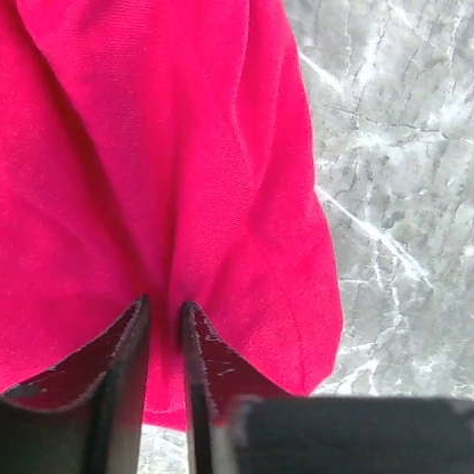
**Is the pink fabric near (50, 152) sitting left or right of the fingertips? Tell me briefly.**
Left, no doubt.

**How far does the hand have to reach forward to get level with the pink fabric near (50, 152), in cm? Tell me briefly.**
About 1.5 cm.

